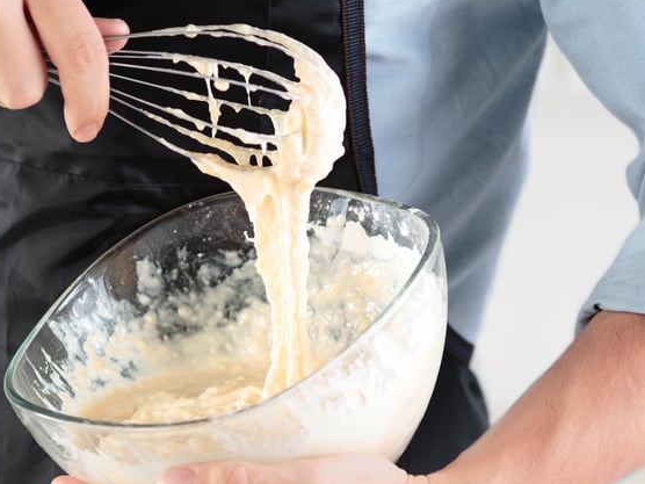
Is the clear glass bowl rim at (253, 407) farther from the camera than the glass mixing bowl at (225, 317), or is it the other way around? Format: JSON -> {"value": "glass mixing bowl"}
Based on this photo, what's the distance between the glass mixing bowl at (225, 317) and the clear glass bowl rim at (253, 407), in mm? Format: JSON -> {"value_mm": 198}
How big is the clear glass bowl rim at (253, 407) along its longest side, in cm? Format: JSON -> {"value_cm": 19.2}
